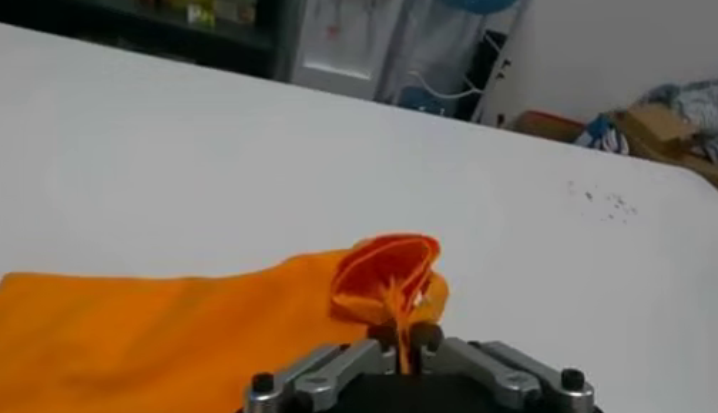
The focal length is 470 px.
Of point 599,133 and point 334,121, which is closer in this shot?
point 334,121

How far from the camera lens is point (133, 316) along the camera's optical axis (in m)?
0.293

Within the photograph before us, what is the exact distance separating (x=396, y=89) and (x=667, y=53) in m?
1.290

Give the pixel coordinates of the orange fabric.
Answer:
(389, 279)

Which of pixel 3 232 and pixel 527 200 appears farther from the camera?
pixel 527 200

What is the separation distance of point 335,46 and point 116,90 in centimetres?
115.2

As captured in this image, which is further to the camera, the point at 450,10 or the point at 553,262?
the point at 450,10

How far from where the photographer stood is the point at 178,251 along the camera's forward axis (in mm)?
354

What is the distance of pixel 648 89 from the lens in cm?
218.4

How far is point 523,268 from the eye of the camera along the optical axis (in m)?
0.454

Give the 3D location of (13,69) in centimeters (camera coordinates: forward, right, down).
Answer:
(48.5, -34.5, -13.7)

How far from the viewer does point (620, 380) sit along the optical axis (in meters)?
0.368

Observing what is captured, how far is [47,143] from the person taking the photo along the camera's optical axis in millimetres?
410

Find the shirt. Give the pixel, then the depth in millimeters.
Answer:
(106,372), 257 millimeters

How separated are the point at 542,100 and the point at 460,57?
471mm

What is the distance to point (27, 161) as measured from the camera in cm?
38.6

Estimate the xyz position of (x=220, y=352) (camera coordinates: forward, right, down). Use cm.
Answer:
(29.1, -8.6, 9.0)

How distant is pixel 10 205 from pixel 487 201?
441mm

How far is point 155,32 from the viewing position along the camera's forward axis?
1748mm
